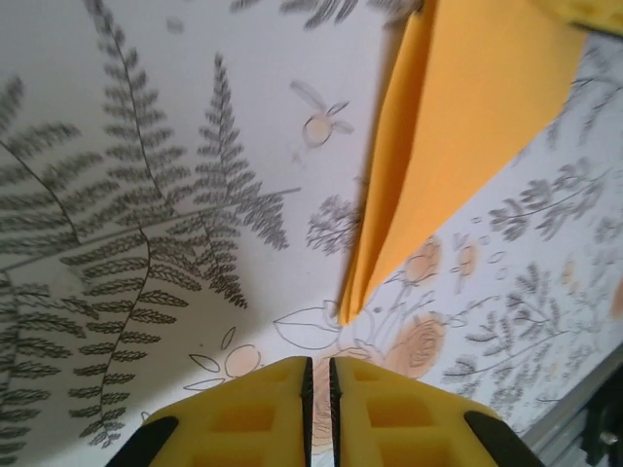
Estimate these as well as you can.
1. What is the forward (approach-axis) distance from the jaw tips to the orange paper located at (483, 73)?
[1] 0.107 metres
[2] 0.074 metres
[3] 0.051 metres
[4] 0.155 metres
[2]
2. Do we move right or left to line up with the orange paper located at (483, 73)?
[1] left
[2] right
[2]
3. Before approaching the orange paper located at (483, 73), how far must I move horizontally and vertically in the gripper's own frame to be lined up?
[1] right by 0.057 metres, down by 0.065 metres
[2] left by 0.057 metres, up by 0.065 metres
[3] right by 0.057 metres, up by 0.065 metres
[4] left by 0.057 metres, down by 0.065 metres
[3]
